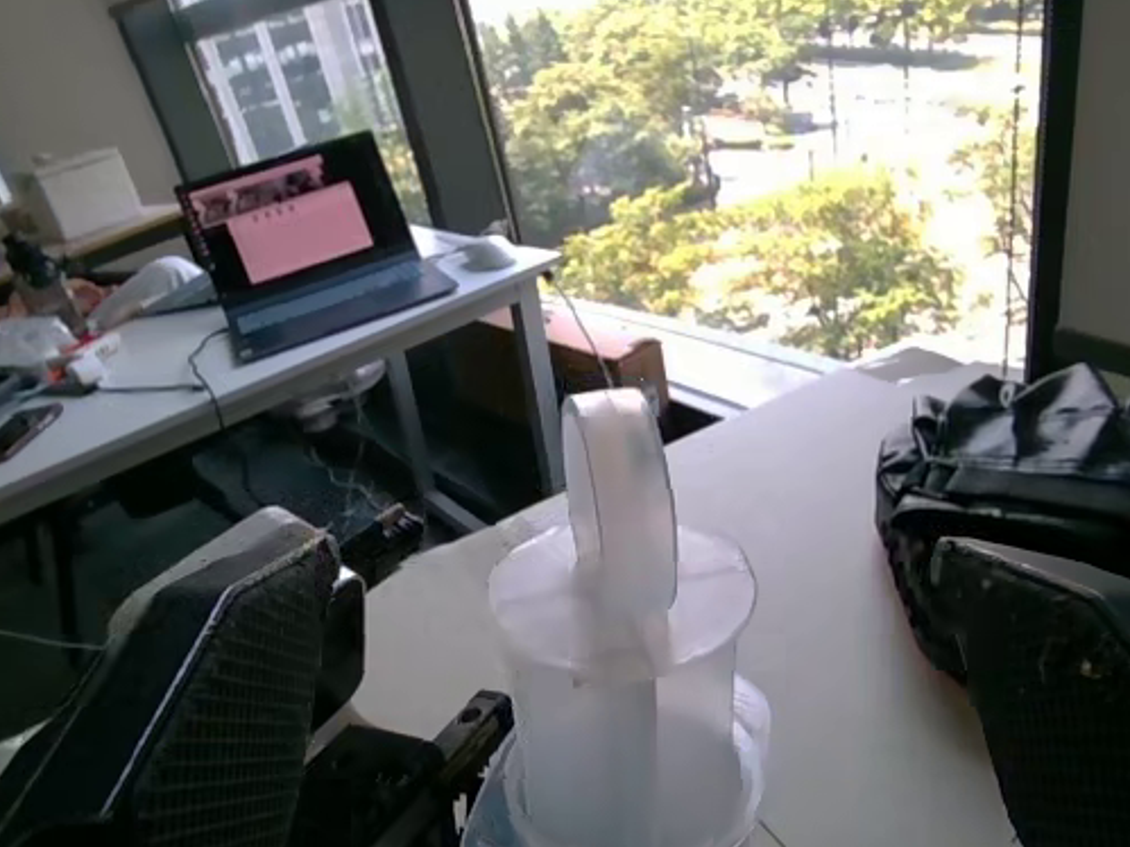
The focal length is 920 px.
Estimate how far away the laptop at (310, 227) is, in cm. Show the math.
Actual span ≈ 20.8 cm
Edges: (285, 154), (346, 329)
Span in the image = √((346 - 285)² + (329 - 154)²) = 185 px
Depth = focal length × actual span / span in the image = 920 × 20.8 / 185 = 103.4 cm
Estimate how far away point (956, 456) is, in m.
0.485
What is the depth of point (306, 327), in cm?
103.0
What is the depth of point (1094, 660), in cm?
7.4
